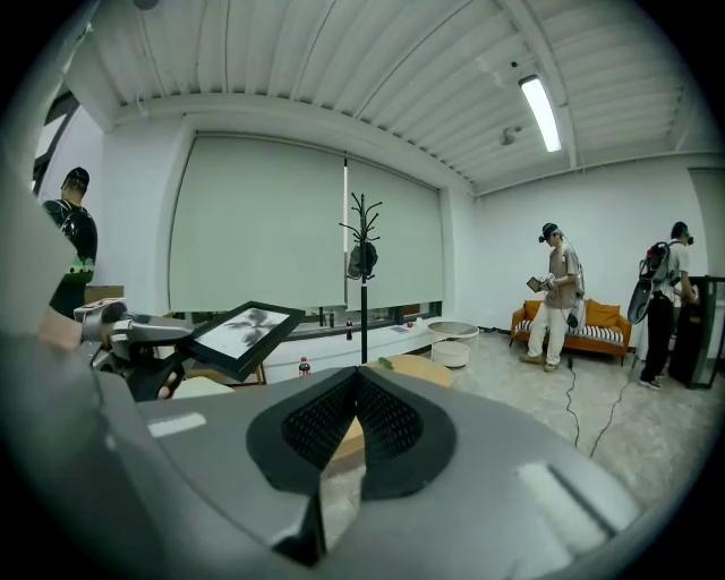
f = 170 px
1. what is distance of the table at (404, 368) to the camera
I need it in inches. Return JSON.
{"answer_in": 39.8}
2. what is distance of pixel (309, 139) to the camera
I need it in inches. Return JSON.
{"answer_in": 61.0}
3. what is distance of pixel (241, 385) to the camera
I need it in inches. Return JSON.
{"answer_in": 42.5}
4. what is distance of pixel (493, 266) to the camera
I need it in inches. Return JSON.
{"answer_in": 106.6}
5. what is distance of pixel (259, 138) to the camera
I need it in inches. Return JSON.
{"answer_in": 52.1}
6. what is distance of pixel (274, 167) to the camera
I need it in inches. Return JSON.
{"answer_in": 57.5}
